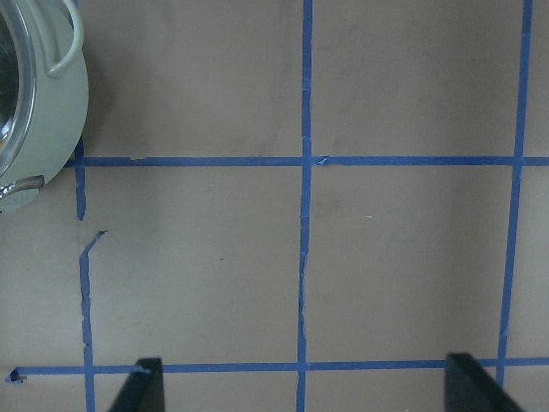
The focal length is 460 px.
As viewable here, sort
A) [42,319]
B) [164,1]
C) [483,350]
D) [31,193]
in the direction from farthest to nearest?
1. [483,350]
2. [42,319]
3. [164,1]
4. [31,193]

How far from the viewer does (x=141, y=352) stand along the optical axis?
1.726 ft

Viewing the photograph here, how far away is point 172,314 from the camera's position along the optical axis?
1.710 ft

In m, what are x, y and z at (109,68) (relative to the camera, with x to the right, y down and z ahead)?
(-0.172, -0.143, 0.476)

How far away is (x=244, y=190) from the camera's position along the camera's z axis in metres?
0.504

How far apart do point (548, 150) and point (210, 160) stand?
373mm

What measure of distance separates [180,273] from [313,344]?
0.567 ft

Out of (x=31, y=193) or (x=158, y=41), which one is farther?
(x=158, y=41)

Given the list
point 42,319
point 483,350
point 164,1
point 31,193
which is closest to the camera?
point 31,193

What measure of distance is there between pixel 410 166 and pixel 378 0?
17.7cm

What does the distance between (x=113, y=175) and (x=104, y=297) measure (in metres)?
0.137

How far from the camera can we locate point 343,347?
53.7 centimetres

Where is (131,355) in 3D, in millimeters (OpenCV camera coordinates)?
(-163, 170, 526)

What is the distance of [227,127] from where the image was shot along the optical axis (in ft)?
1.617

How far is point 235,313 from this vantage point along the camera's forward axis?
525mm

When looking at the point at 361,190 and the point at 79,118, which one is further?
the point at 361,190

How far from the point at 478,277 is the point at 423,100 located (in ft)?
0.689

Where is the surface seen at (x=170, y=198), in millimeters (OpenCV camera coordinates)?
(-113, -8, 501)

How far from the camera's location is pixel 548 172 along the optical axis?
0.519 metres

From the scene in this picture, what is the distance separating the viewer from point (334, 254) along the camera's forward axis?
51.8 cm

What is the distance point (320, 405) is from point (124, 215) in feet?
1.034

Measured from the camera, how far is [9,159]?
35.6 cm

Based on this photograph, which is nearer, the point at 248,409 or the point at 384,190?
the point at 384,190
